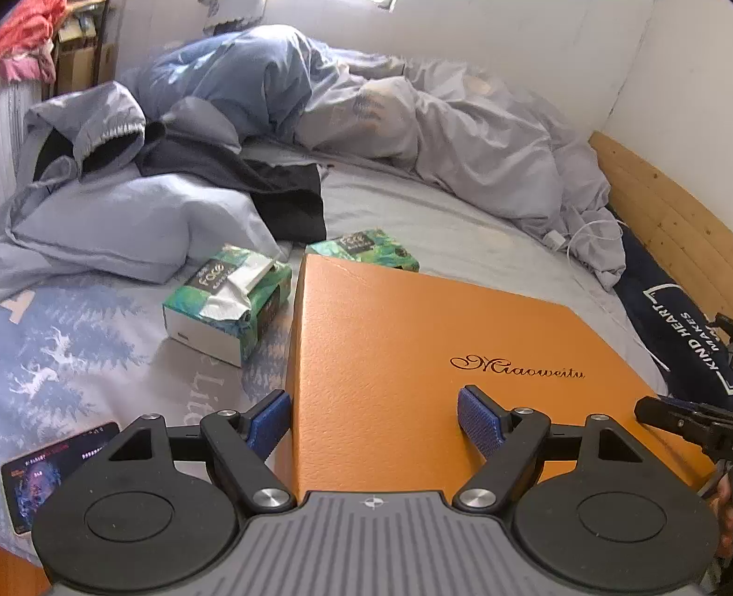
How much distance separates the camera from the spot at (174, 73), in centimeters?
Looks like 70.6 centimeters.

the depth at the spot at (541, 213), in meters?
The depth is 0.836 meters.

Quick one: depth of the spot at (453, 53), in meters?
Its depth is about 1.069 meters.

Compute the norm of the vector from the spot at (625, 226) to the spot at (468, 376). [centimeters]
Somewhere around 119.0 centimeters.

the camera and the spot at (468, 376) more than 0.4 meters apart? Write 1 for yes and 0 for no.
0

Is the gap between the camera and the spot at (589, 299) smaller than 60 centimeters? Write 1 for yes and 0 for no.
0

